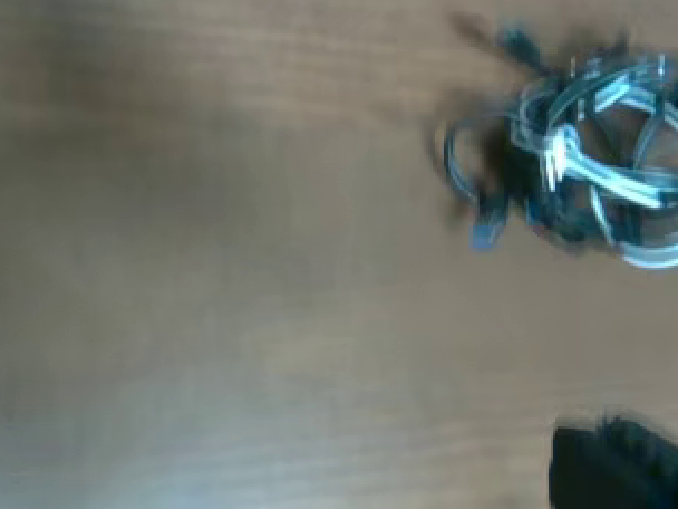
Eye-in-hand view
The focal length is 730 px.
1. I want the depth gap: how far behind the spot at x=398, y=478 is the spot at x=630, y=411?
4.9 centimetres
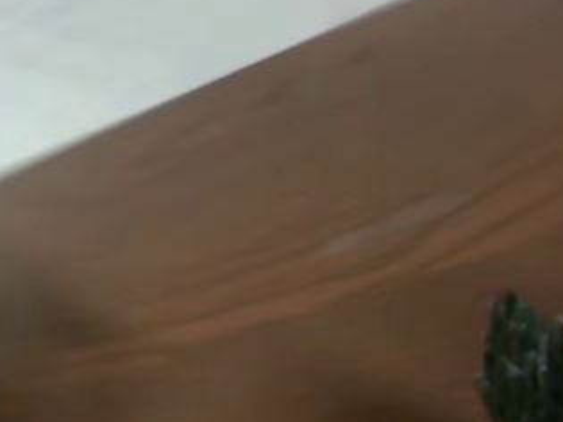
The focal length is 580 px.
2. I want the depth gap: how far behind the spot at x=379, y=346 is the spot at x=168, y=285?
9.5 centimetres
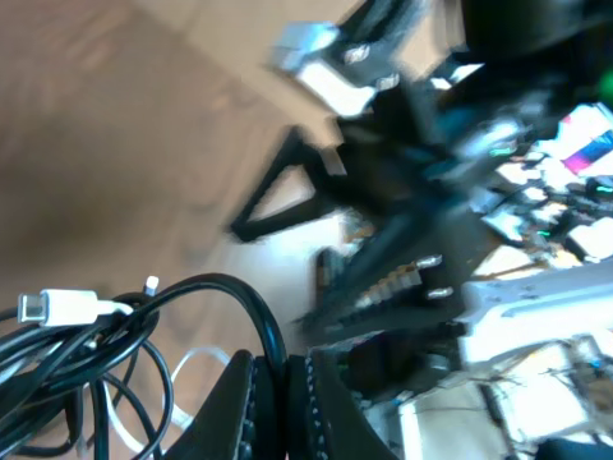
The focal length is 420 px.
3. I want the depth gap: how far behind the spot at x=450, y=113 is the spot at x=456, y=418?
187.8 centimetres
